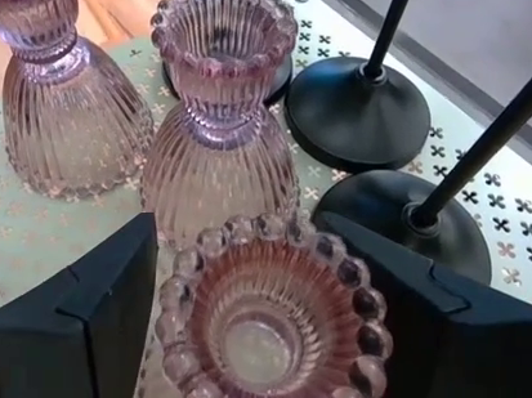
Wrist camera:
Ignoring left-right and up-down, how far ahead of the fingers along the tool axis is the black candlestick @ (389,200) (centimetres)? -> Approximately 4.2 cm.
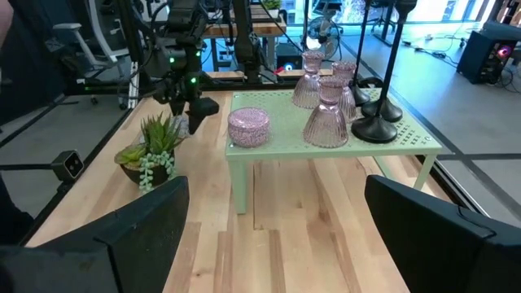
Ignoring left-right and up-down, how far ahead of the fingers along the tool axis is the black candlestick @ (371,129) (centimetres)? -> Approximately 29.0 cm.
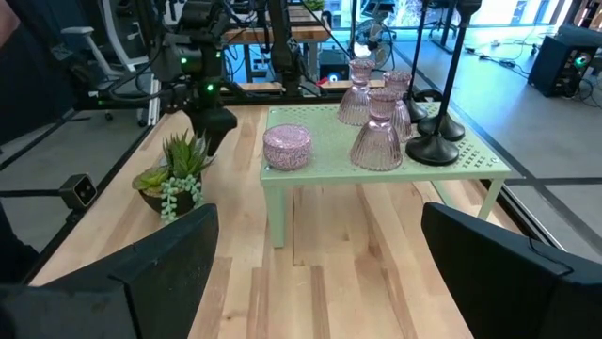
Ignoring left-right and up-down, how far ahead of the fingers along the tool axis is the black candlestick @ (435,152) (centimetres)? -> Approximately 28.5 cm.
